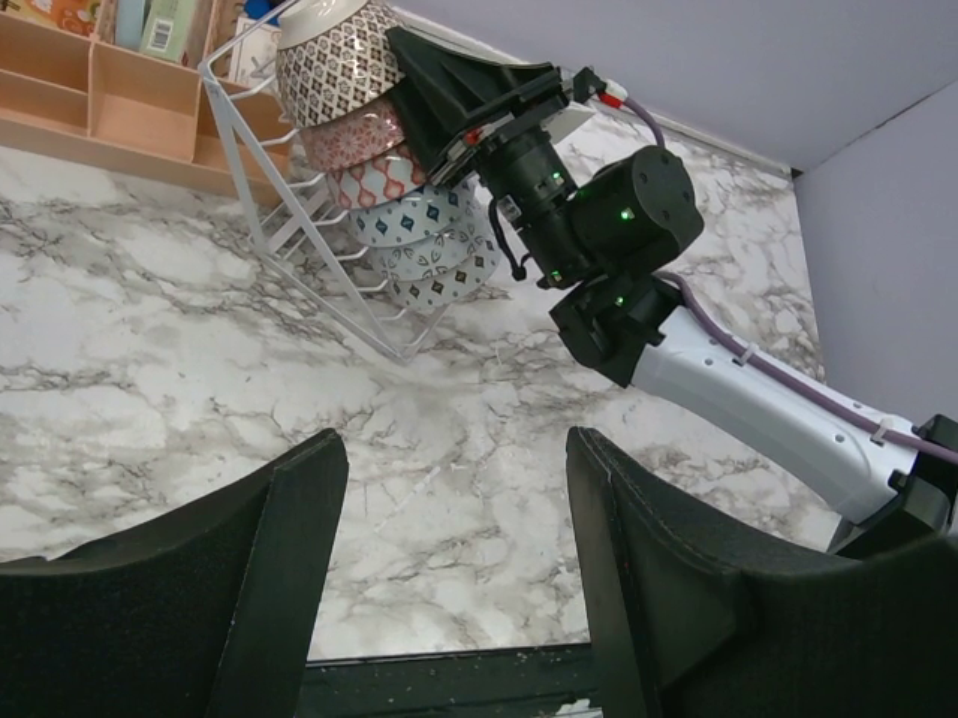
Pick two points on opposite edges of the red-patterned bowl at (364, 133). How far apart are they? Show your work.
Real size ~ 3.2 cm
Edge pixels: (344, 117), (362, 161)
Size in the image = sqrt((362 - 344)**2 + (161 - 117)**2) = 48 px
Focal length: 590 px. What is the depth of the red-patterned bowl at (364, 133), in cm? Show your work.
Depth = focal length * real size / size in the image = 590 * 3.2 / 48 = 39.3 cm
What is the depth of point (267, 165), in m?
0.440
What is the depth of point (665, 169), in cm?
37.4
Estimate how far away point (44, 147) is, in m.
0.503
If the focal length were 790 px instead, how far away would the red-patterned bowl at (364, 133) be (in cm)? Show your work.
Depth = focal length * real size / size in the image = 790 * 3.2 / 48 = 52.7 cm
